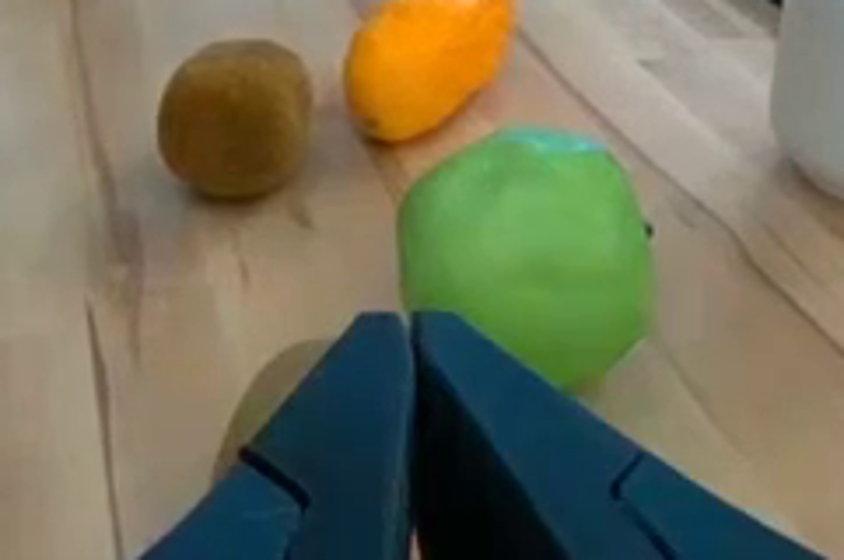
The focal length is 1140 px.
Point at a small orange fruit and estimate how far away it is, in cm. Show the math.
Position in the image: (432, 43)
Edges: (388, 0), (473, 93)
Apparent size = sqrt((473 - 388)^2 + (93 - 0)^2) = 126 px
Real size: about 5.3 cm
Distance from the camera = focal length * real size / apparent size = 1140 * 5.3 / 126 = 48.0 cm
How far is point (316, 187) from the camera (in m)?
0.452
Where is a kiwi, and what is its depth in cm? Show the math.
Position in the image: (236, 96)
Edges: (234, 40), (234, 197)
Apparent size = 197 - 40 = 157 px
Real size: about 6.0 cm
Distance from the camera = focal length * real size / apparent size = 1140 * 6.0 / 157 = 43.6 cm
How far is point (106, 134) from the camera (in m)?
0.496
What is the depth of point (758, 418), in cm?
33.5
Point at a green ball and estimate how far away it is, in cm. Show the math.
Position in the image: (523, 239)
Edges: (418, 182), (654, 303)
Apparent size = sqrt((654 - 418)^2 + (303 - 182)^2) = 265 px
Real size: about 7.5 cm
Distance from the camera = focal length * real size / apparent size = 1140 * 7.5 / 265 = 32.3 cm
